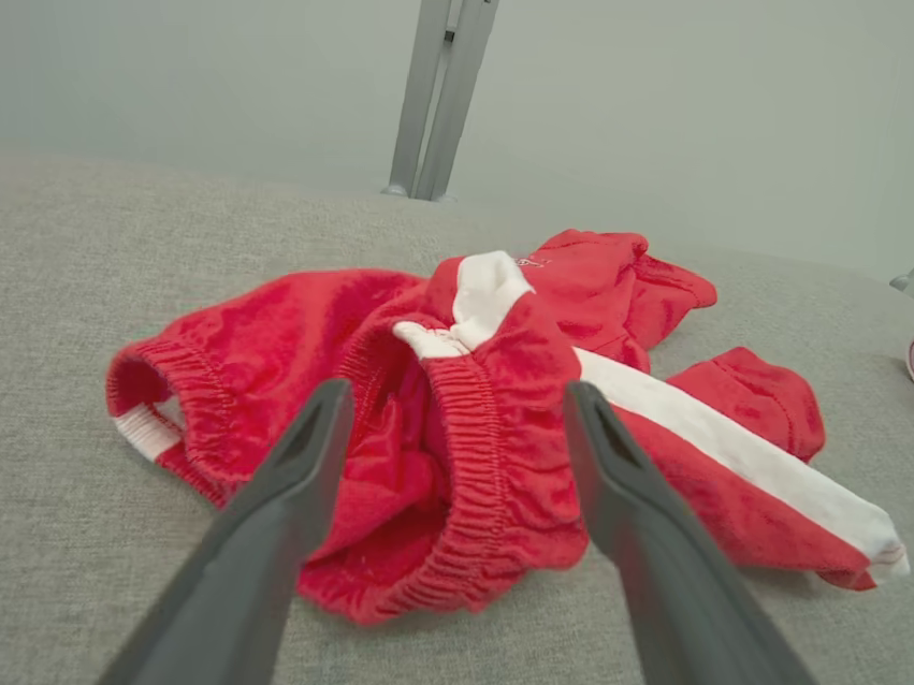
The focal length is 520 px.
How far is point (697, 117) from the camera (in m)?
0.700
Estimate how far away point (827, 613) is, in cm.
21.2
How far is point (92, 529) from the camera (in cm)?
16.2
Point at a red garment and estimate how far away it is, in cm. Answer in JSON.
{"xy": [459, 361], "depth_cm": 16.1}
